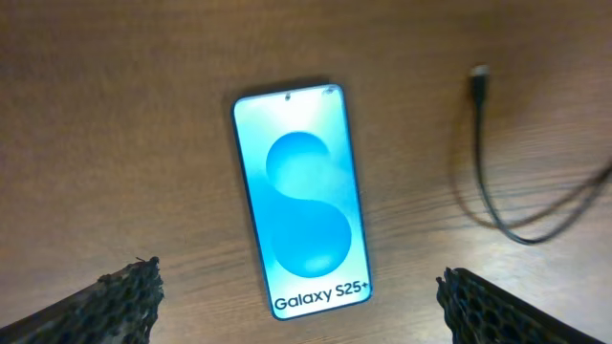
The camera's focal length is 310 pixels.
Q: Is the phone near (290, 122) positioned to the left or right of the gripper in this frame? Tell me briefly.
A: I'd say left.
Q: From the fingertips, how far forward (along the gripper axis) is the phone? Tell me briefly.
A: 130 mm or so.
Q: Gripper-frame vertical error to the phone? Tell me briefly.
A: Should be 11 mm up.
